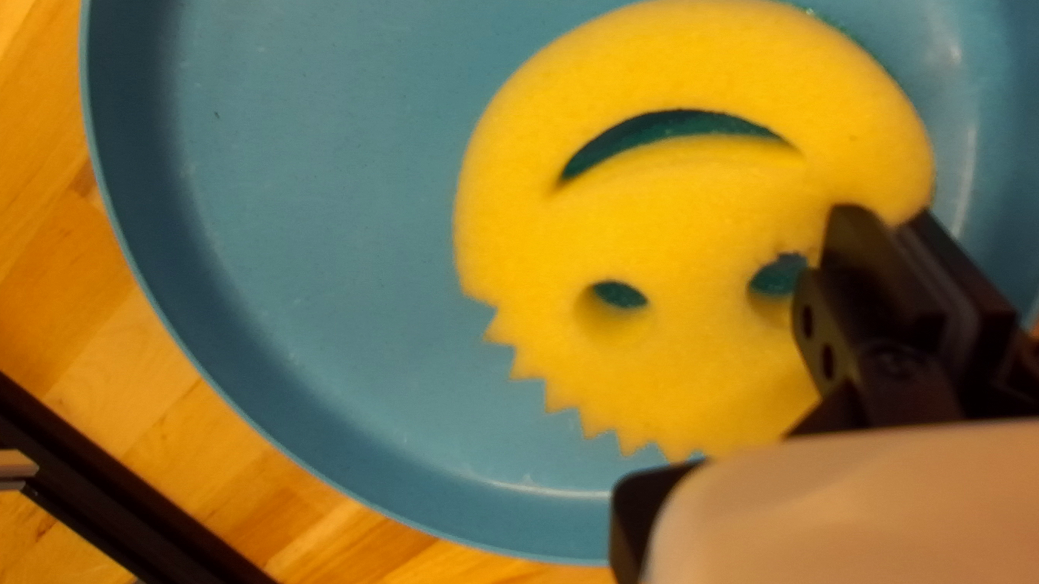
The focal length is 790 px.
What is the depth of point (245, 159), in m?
0.23
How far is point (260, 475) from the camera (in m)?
0.30
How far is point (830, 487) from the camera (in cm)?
7.3
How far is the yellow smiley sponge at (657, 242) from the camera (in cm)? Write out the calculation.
Actual size ≈ 10.1 cm
Edge pixels: (563, 408), (791, 6)
Size in the image = √((791 - 563)² + (408 - 6)²) = 462 px
Depth = focal length × actual size / size in the image = 790 × 10.1 / 462 = 17.3 cm
